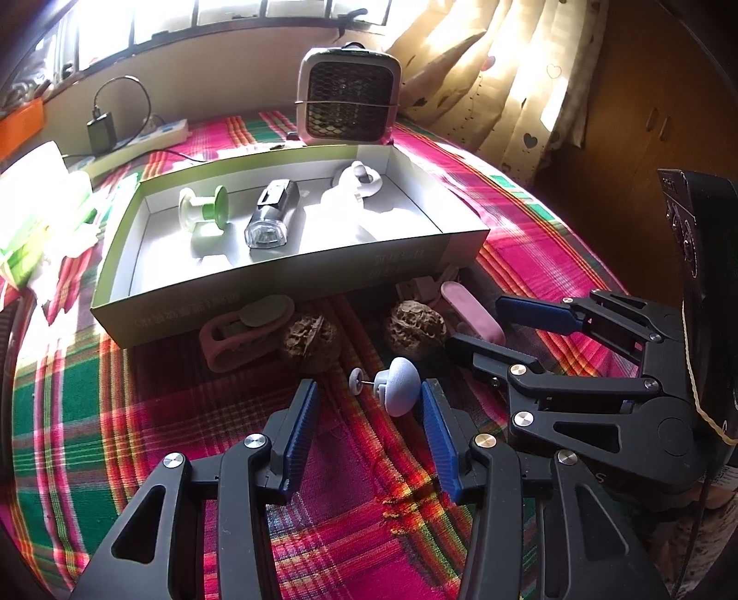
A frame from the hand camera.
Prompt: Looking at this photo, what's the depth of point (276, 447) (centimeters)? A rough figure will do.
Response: 7 centimeters

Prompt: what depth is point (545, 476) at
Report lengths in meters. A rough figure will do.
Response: 0.06 meters

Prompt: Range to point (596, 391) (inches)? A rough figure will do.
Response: 3 inches

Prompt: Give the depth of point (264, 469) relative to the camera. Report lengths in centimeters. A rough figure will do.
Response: 7 centimeters

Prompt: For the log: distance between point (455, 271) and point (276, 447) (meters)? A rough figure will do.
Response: 0.15 meters

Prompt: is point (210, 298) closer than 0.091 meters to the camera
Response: no

